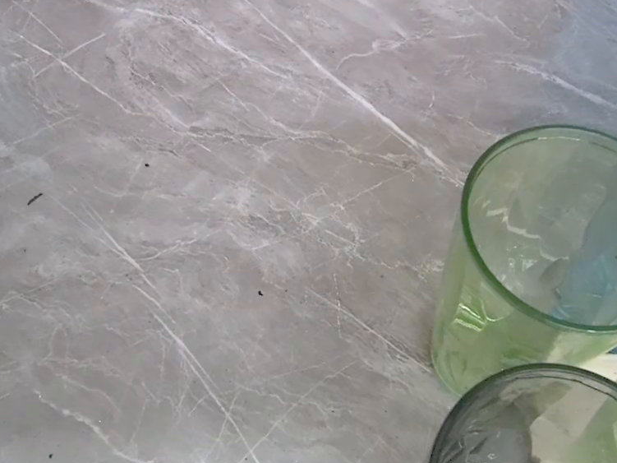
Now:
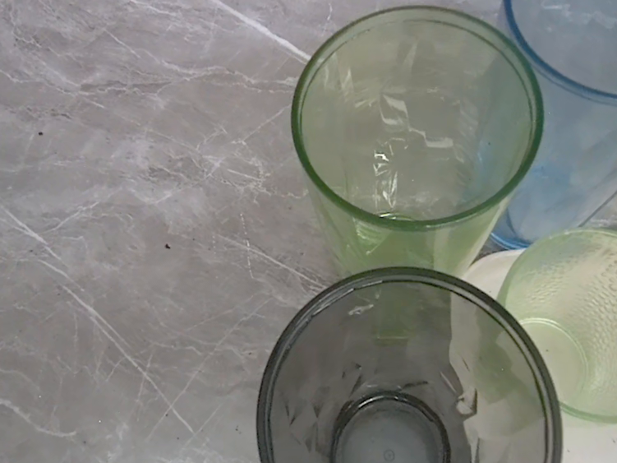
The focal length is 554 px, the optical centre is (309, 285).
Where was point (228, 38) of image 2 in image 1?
[335, 107]
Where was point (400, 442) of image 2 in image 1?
out of view
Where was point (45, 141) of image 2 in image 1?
[151, 172]
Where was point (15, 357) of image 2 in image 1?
[100, 376]
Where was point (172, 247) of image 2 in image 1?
[265, 295]
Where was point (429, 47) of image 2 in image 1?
[580, 164]
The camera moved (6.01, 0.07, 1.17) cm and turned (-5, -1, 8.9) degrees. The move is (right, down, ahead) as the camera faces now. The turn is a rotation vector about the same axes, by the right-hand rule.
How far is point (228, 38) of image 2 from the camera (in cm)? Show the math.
Same point in image 1: (335, 107)
Lens distortion: small, but non-square pixels can throw off triangulation
Depth by eye ≈ 38.5 cm
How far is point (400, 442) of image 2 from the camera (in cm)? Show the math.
Same point in image 1: out of view, so can't triangulate
Depth by eye ≈ 27.5 cm
